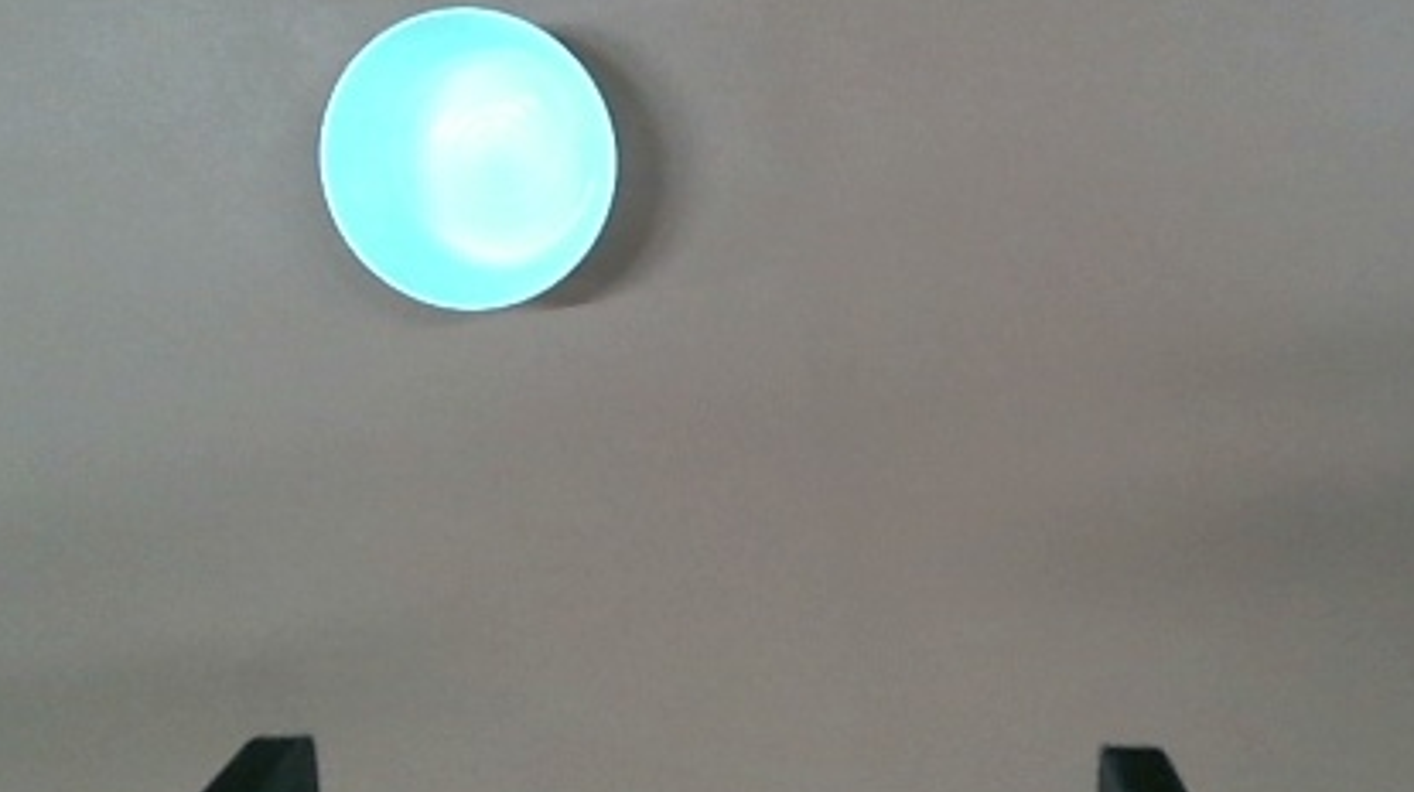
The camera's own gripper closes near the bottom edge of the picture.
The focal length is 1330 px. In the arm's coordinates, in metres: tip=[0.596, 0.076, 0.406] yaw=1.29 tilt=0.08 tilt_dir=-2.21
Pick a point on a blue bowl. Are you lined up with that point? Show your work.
Blue bowl: at (473, 158)
Where the gripper would land: (842, 349)
Offset right in the image ≈ -0.157 m
Offset up in the image ≈ 0.084 m
Image right, in the arm's axes = (cos(yaw), sin(yaw)) = (cos(1.29), sin(1.29)) = (0.277, 0.961)
Image up, in the arm's axes = (-sin(yaw), cos(yaw)) = (-0.961, 0.277)
Move = offset right × image right + offset up × image up = -0.157 × (0.277, 0.961) + 0.084 × (-0.961, 0.277) = (-0.124, -0.128) m
Goal = tip + move = (0.596, 0.076) + (-0.124, -0.128) = (0.472, -0.052) m
Distance to move = √((-0.124)² + (-0.128)²) = 0.178 m
Lined up (within 0.02 m)? 0.178 ≥ 0.02, so no
